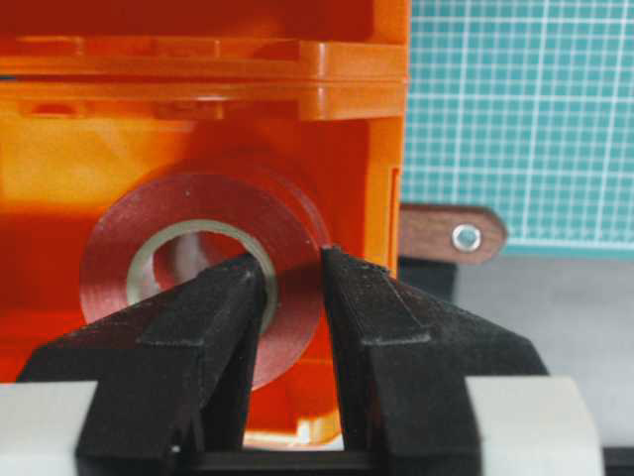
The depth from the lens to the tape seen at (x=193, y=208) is 13.9 cm.
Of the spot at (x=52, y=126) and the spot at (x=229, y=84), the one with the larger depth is the spot at (x=52, y=126).
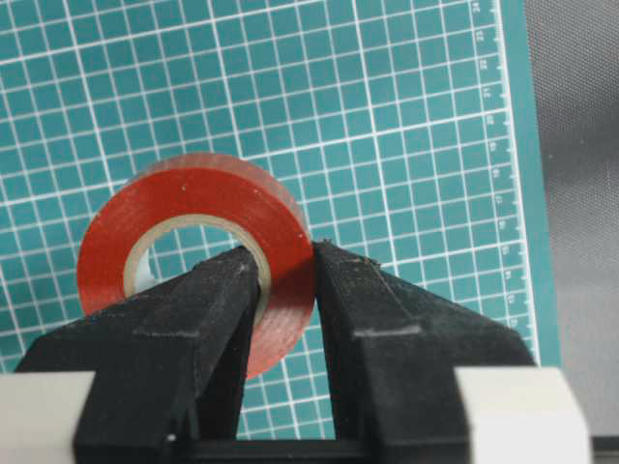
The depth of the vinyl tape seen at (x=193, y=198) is 13.5 cm.
